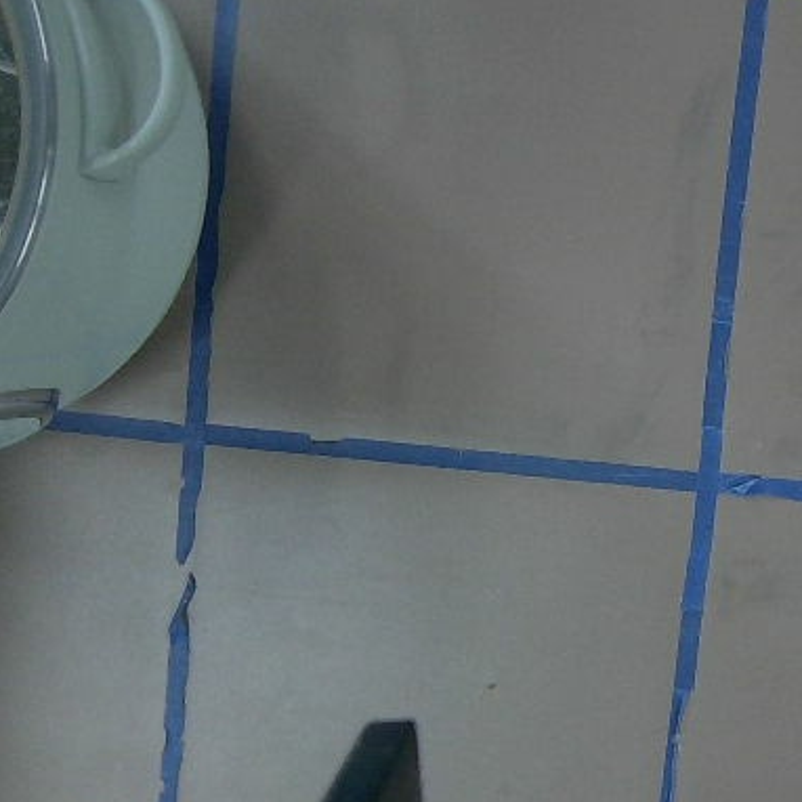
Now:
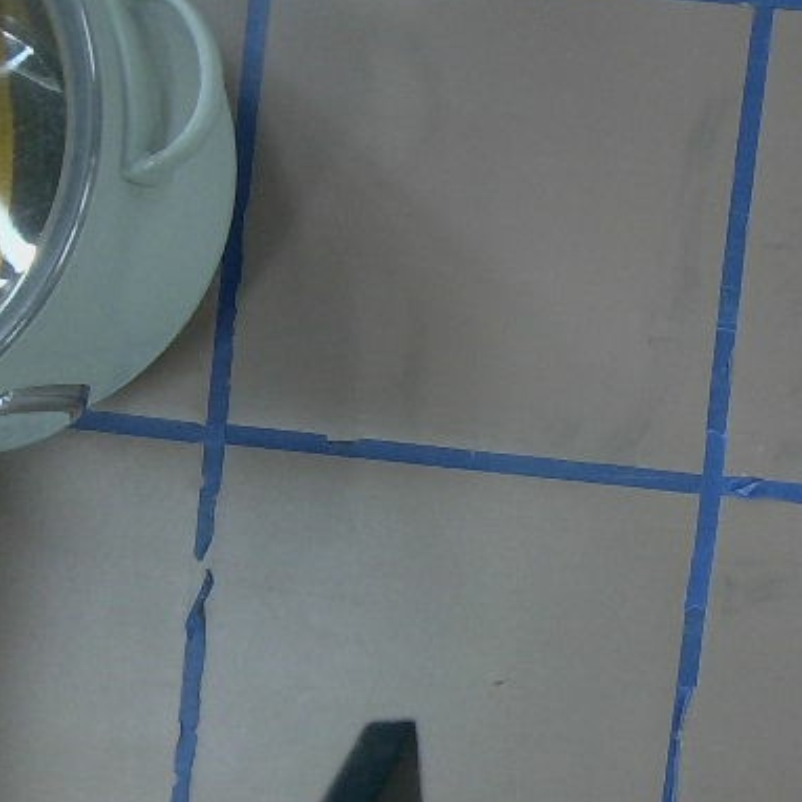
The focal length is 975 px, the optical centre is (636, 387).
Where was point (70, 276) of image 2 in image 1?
[30, 276]
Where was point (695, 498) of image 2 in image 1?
[692, 496]
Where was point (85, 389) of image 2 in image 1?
[54, 393]
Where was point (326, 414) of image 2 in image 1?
[308, 413]
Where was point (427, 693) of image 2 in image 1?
[418, 698]
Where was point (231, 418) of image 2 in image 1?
[211, 418]
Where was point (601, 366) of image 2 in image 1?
[593, 361]
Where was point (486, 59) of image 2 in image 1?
[468, 41]
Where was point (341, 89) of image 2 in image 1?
[317, 73]
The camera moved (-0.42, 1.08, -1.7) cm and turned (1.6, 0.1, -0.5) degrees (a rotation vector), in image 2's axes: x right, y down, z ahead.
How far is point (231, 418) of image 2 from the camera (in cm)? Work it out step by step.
Match in image 1: (211, 418)
Lens distortion: small
Without the rotation = (211, 418) rotated by (-1.6, -0.1, 0.5) degrees = (208, 442)
Parallax in y = 442 - 418 = 24 px
Pixels from centre = 442 - 387 = 55 px
Depth = (focal length * move down - pixels from centre * move ahead) / parallax = (975 * 1.08 - 55 * (-1.7)) / 24 = (1053 - (-93.5)) / 24 = 1146.5 / 24 = 47.8 cm
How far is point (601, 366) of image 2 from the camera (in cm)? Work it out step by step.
Match in image 1: (593, 361)
Lens distortion: small
Without the rotation = (593, 361) rotated by (-1.6, -0.1, 0.5) degrees = (591, 388)
Parallax in y = 388 - 366 = 22 px
Pixels from centre = 388 - 387 = 1 px
Depth = (focal length * move down - pixels from centre * move ahead) / parallax = (975 * 1.08 - 1 * (-1.7)) / 22 = (1053 - (-1.7)) / 22 = 1054.7 / 22 = 47.9 cm
